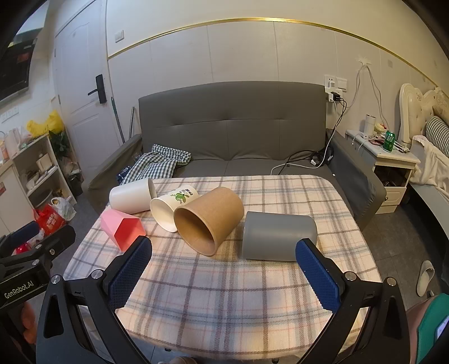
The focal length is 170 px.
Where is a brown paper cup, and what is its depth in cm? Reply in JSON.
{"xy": [204, 221], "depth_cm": 22.0}
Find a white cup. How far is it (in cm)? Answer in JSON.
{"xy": [162, 206], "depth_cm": 30.1}
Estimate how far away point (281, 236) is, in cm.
20.9
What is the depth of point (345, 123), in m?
0.89
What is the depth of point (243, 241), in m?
0.22
